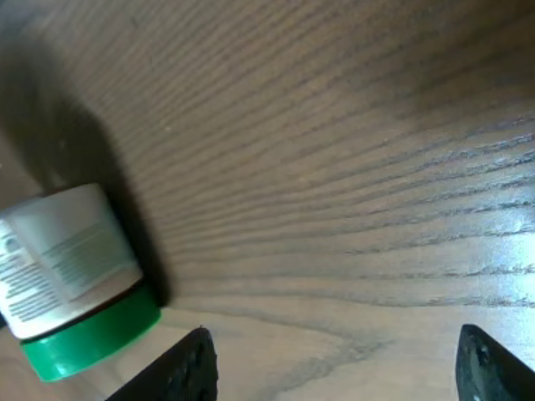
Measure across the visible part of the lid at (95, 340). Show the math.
True size ≈ 2.2 cm
Endpoints: (85, 319), (104, 358)
Size in pixels = √((104 − 85)² + (358 − 319)²) = 43 px
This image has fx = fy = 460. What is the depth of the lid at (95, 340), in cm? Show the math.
Distance = focal length × true size / size in pixels = 460 × 2.2 / 43 = 23.5 cm
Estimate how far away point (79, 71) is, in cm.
22.9
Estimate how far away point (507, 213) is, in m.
0.117
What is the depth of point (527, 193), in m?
0.112
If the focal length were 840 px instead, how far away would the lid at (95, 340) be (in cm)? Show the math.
Distance = focal length × true size / size in pixels = 840 × 2.2 / 43 = 43.0 cm
